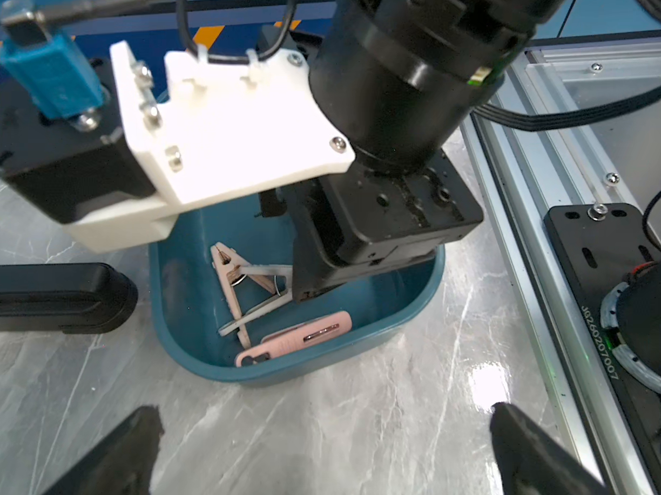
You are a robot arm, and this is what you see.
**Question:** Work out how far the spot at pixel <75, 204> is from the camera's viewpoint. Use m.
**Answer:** 0.098 meters

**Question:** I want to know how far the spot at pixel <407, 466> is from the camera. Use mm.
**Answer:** 213 millimeters

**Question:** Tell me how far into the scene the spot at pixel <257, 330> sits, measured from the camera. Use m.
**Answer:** 0.253 meters

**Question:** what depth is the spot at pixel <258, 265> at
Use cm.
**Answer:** 27.8 centimeters

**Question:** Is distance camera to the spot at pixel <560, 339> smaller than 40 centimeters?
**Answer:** Yes

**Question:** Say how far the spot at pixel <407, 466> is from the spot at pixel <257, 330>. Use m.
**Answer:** 0.119 meters

